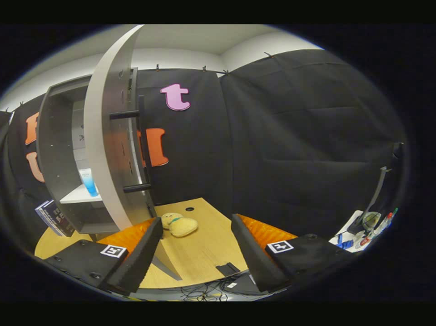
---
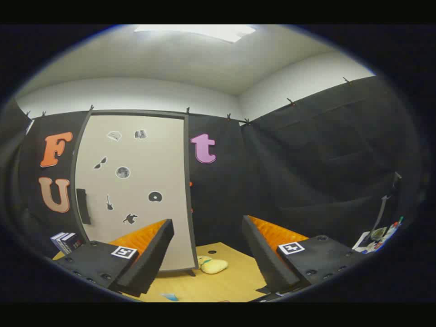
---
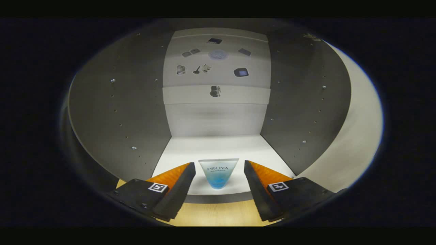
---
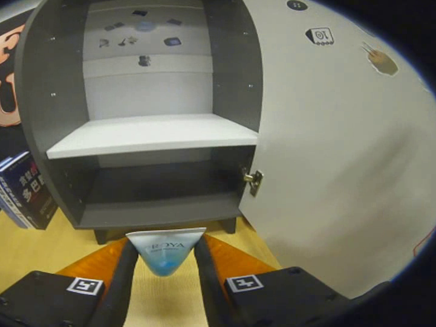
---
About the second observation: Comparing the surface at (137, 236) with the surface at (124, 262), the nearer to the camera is the surface at (124, 262).
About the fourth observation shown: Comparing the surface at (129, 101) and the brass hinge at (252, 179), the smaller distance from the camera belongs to the brass hinge at (252, 179).
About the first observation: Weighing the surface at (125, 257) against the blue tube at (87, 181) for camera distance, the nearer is the surface at (125, 257).
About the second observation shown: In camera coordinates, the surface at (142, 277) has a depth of 5.9 centimeters.
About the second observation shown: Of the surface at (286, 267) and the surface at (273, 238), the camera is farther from the surface at (273, 238).
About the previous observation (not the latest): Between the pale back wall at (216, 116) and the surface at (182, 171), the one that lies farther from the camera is the pale back wall at (216, 116).
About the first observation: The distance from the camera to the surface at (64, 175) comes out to 38.2 centimeters.
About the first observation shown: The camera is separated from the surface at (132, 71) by 43.1 centimeters.
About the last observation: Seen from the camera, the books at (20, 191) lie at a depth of 31.5 centimeters.
